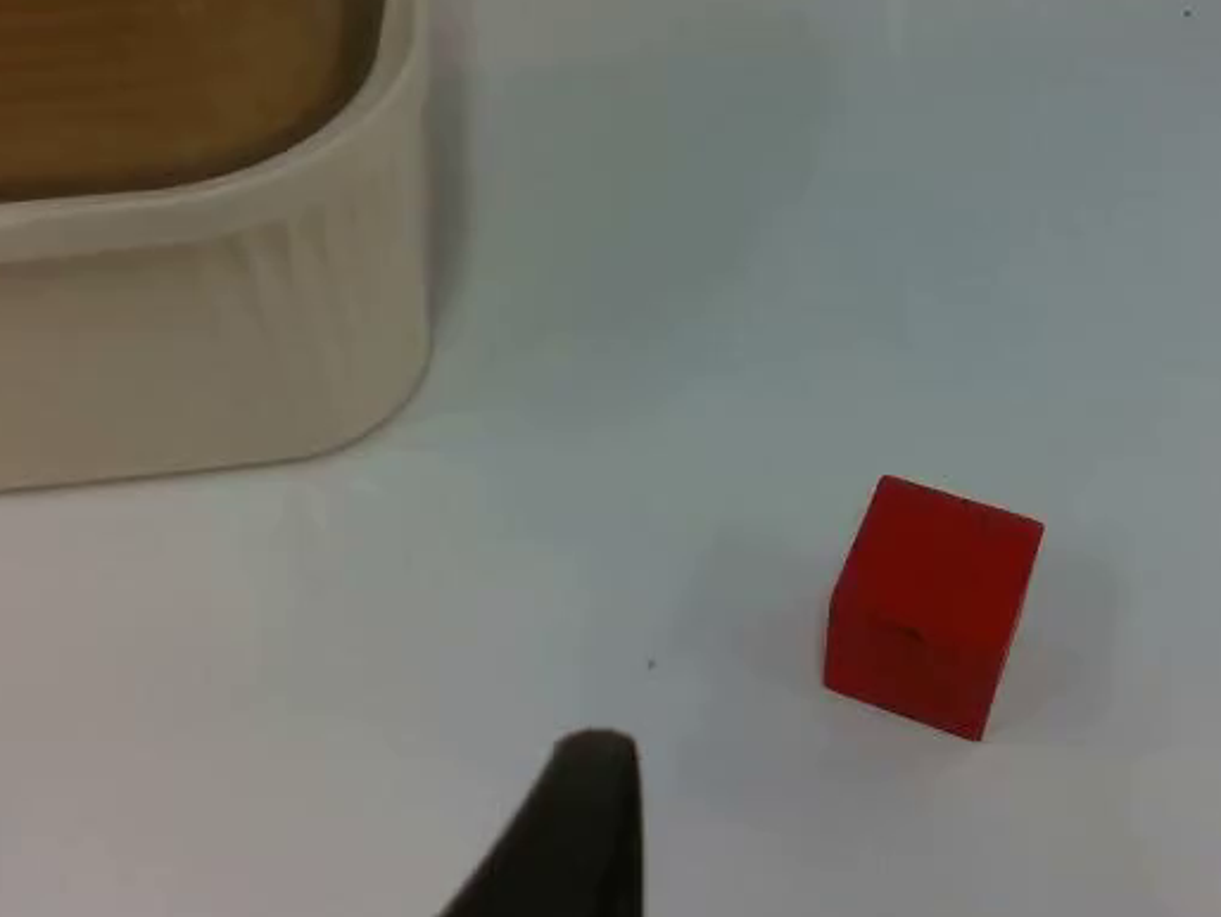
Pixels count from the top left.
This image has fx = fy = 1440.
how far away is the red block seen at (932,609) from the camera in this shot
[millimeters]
~395 millimeters
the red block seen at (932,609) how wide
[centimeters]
~5.0 centimeters
